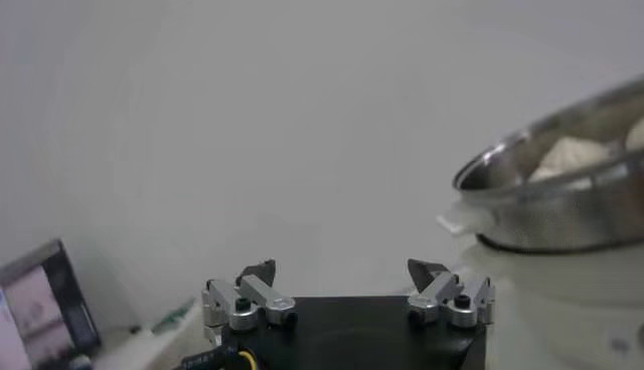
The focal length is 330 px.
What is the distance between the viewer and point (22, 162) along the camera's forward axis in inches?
30.47

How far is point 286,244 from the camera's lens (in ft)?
2.36

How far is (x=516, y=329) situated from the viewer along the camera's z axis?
442 mm

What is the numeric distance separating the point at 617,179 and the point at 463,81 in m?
0.45

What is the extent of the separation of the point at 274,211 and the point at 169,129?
0.29 metres

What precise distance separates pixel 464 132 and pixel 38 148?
952 mm

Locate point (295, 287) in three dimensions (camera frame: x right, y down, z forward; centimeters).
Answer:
(-6.6, 21.8, 72.8)

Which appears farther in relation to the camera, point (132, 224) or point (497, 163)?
point (132, 224)

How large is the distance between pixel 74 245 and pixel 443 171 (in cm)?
86.3

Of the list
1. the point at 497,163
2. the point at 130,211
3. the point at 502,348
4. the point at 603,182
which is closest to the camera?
the point at 603,182

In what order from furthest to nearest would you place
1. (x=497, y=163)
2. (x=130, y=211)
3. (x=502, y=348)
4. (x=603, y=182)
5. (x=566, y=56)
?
(x=130, y=211), (x=566, y=56), (x=497, y=163), (x=502, y=348), (x=603, y=182)

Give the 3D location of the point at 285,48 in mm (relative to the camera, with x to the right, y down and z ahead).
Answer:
(-81, -283, 670)

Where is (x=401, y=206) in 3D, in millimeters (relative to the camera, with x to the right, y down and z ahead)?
(158, 38, 682)

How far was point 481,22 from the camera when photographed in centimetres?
62.4

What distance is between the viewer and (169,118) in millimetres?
717

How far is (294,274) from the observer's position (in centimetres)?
72.5

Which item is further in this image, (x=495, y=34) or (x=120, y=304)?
(x=120, y=304)

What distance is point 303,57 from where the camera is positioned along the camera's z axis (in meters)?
0.67

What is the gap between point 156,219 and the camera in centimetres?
74.9

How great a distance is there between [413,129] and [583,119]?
27.7 cm

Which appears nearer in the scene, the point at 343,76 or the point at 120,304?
the point at 343,76

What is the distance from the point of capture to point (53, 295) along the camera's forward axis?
27.37 inches

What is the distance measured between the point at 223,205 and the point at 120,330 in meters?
0.37
